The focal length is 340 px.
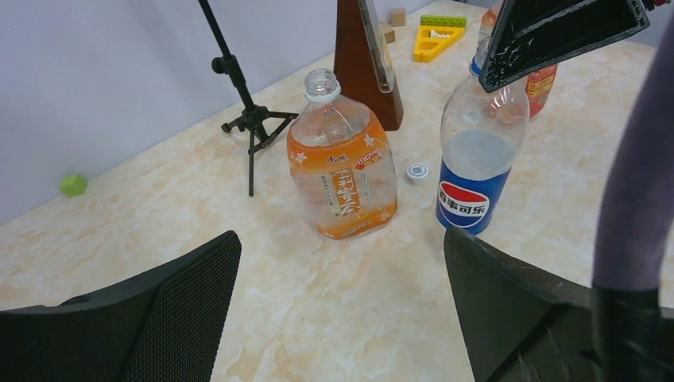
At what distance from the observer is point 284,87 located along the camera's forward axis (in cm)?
68.9

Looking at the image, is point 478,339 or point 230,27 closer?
point 478,339

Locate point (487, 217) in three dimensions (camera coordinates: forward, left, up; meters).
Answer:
(0.310, -0.131, -0.024)

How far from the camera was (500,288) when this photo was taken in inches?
3.73

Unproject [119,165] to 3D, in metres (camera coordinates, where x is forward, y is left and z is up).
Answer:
(0.606, 0.396, 0.046)

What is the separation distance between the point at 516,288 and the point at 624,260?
0.095 feet

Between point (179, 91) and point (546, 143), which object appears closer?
point (546, 143)

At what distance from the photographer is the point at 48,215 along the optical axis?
547mm

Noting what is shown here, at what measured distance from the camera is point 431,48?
0.686m

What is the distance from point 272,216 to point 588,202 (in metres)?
0.385

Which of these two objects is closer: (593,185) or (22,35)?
(593,185)

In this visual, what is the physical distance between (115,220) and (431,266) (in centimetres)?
46.0

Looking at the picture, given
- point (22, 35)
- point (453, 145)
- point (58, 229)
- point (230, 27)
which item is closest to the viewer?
point (453, 145)

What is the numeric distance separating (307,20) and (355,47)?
281mm

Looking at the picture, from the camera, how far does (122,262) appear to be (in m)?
0.453

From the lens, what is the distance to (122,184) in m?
0.566

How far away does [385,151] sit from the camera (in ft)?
1.077

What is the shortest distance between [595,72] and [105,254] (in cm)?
79.2

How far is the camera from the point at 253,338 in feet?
1.161

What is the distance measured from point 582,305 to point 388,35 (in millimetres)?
751

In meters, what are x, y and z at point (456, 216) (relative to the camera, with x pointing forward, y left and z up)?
(0.311, -0.103, -0.023)

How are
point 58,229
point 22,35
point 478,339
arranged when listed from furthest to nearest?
point 58,229, point 22,35, point 478,339

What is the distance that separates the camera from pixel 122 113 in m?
0.570
